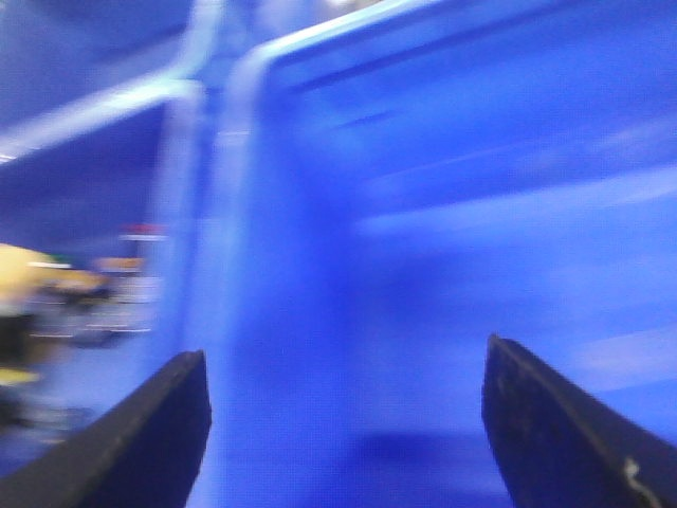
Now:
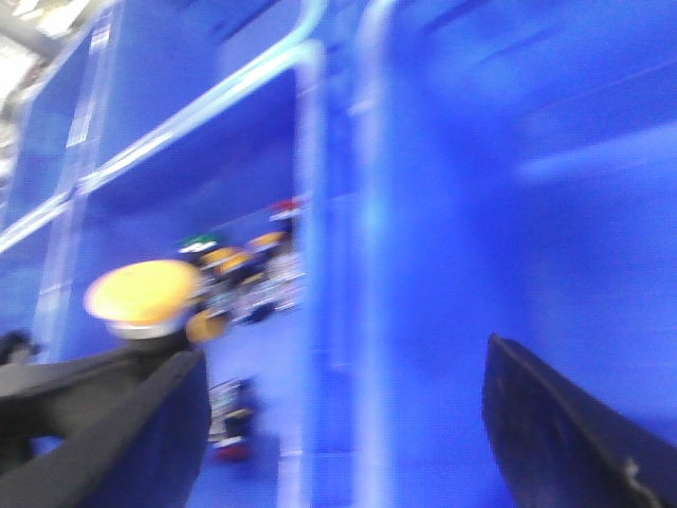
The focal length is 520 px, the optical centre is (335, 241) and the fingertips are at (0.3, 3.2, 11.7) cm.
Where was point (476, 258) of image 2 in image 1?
[319, 290]
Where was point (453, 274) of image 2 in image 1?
[298, 300]
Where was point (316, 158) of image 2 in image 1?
[184, 183]
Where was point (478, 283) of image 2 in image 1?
[320, 311]
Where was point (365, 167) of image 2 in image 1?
[227, 196]
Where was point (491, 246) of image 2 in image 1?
[332, 282]
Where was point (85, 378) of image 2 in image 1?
out of view
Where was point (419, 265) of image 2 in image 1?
[268, 286]
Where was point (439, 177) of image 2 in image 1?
[292, 216]
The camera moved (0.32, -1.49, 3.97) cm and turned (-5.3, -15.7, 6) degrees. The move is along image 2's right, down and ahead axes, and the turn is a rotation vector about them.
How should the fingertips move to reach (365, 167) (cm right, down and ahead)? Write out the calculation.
Same point in image 1: (227, 196)
Lens distortion: small, but the shift is too small to rely on once the turn is undone
Estimated depth ≈ 27.9 cm
Right of the camera = (x - centre x) * depth / focal length = (365 - 335) * 27.9 / 520 = 1.6 cm
Down from the camera = (y - centre y) * depth / focal length = (167 - 241) * 27.9 / 520 = -4.0 cm
Offset = (right, down, depth) - fingertips = (1.6, -4.0, 27.9) - (0.3, 3.2, 11.7) = (1.3, -7.2, 16.2) cm
Between the fingers? no
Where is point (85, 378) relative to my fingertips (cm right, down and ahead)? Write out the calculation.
Same point in image 1: out of view, so can't triangulate
Estimated depth ≈ 21.5 cm
Right of the camera ≈ -10.2 cm
Down from the camera ≈ 5.6 cm
Offset = (right, down, depth) - fingertips = (-10.2, 5.6, 21.5) - (0.3, 3.2, 11.7) = (-10.5, 2.4, 9.8) cm
Between the fingers? no
